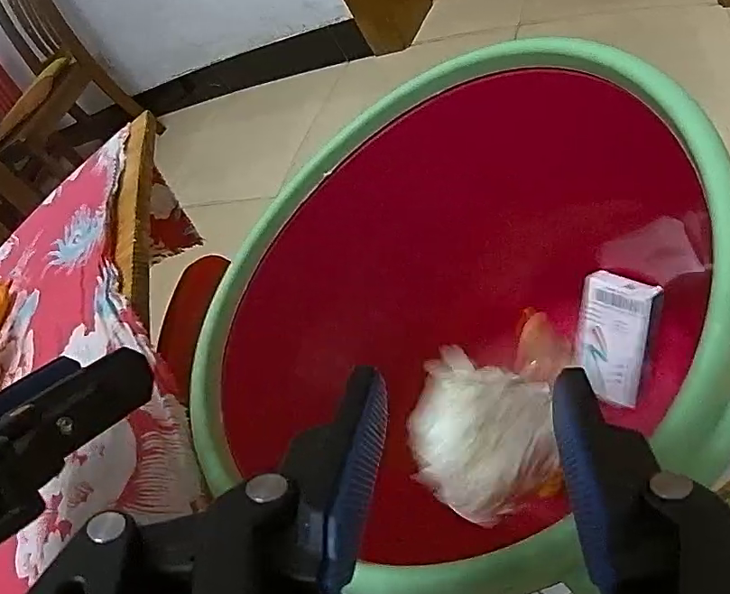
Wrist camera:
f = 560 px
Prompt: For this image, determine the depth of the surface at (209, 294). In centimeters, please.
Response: 38.0

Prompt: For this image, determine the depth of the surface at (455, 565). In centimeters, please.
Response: 15.1

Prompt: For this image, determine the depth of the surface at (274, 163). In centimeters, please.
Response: 136.8

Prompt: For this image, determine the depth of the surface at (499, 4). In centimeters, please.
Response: 125.8

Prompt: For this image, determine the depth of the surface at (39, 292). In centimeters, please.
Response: 36.2

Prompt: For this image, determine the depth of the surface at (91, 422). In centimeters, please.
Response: 14.9

